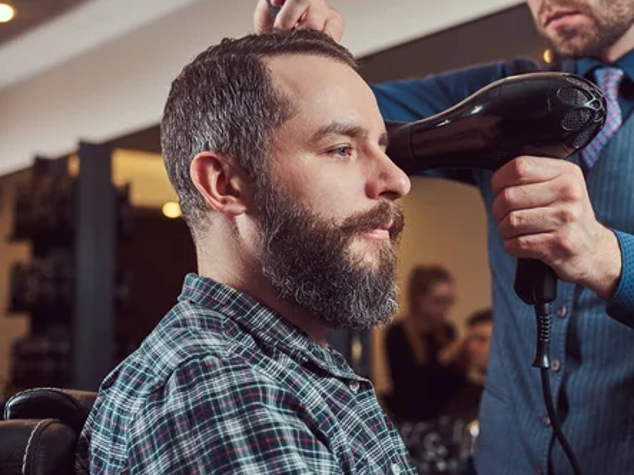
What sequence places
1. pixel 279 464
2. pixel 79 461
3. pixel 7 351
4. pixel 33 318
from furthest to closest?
pixel 7 351
pixel 33 318
pixel 79 461
pixel 279 464

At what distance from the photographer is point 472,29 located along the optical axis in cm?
366

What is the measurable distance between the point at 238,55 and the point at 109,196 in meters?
4.38

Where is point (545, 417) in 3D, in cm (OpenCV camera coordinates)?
(35, 28, 145)

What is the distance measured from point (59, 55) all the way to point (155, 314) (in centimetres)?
246

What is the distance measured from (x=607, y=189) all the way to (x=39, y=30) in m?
5.63

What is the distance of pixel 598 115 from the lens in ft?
3.85

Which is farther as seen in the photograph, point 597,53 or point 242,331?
point 597,53

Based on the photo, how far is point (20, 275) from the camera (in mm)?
6194

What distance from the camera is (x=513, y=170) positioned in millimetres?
1150

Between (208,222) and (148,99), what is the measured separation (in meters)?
4.61

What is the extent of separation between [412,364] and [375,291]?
4266mm

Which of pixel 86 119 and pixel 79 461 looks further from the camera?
pixel 86 119

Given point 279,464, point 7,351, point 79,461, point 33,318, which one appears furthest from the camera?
point 7,351

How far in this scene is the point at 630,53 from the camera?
152 centimetres

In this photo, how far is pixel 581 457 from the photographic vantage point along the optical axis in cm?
143

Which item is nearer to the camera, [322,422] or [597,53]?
[322,422]

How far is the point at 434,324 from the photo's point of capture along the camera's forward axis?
18.9 feet

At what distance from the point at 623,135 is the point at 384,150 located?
422 millimetres

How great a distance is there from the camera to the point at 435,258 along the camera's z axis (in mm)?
8371

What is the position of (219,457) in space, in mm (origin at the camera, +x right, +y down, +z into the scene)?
(-94, 212, 917)

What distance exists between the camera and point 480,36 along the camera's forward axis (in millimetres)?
3715

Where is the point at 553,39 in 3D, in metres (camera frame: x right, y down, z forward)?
(0.40, -0.33, 1.59)
